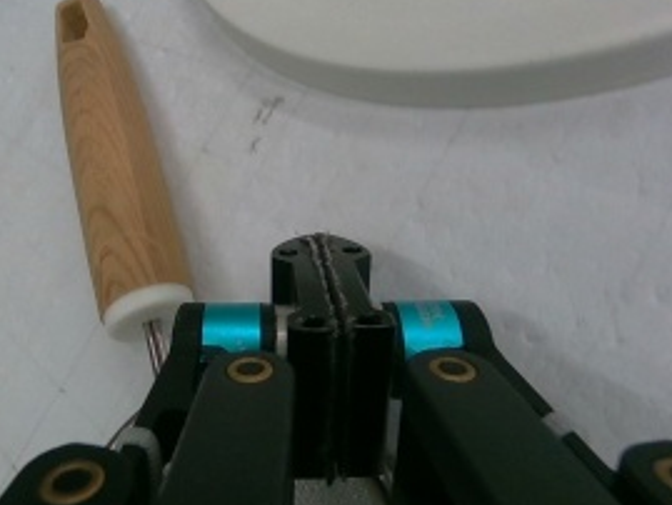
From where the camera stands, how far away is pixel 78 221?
14.9cm

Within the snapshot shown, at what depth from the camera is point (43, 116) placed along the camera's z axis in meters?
0.17

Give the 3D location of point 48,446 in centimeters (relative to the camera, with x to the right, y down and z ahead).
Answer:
(-7.2, 4.9, 12.7)

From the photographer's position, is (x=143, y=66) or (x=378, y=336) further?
(x=143, y=66)

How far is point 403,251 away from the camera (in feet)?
0.36

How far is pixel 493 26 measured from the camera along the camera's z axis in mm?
106

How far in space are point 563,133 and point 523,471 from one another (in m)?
0.07

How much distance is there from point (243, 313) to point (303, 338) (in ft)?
0.04

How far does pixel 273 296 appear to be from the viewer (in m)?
0.10

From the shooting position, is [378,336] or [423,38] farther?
[423,38]

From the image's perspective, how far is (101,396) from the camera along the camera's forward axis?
0.415 ft

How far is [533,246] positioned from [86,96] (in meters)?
0.12

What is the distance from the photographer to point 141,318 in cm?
11.5

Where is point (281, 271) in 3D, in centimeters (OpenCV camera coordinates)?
(-1.0, 0.3, 9.2)

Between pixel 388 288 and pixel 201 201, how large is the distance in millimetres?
55

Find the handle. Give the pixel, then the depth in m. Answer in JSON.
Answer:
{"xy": [111, 161], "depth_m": 0.134}

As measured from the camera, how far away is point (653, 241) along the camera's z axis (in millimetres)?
96

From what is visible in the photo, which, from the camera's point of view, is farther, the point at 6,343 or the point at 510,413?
the point at 6,343
